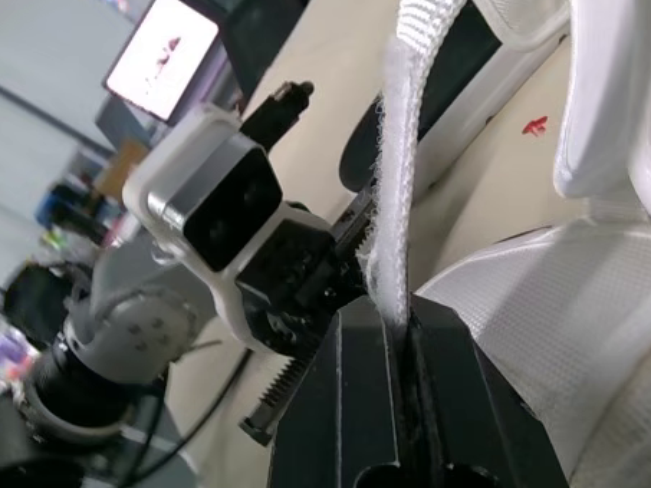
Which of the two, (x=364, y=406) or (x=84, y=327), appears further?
(x=84, y=327)

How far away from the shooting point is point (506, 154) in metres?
0.253

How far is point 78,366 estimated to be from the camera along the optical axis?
29.8 centimetres

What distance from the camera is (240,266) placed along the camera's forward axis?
22.3 cm

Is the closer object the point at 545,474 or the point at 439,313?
the point at 545,474

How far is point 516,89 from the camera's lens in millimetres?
272

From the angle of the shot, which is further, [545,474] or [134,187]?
[134,187]

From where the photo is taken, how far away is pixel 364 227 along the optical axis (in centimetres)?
23.0

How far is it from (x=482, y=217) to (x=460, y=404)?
191mm

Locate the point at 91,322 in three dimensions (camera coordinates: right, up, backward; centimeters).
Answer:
(-11.9, -4.0, -28.6)

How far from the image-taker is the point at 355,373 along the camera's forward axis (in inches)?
2.65

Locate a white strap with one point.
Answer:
(414,124)

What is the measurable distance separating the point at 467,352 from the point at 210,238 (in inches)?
5.73

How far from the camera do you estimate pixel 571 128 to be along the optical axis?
4.88 inches

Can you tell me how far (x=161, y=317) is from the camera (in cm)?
28.5

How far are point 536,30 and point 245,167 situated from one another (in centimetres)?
15.7

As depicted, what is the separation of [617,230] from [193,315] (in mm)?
219

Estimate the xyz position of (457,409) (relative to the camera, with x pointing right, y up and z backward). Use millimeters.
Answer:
(15, -19, -63)
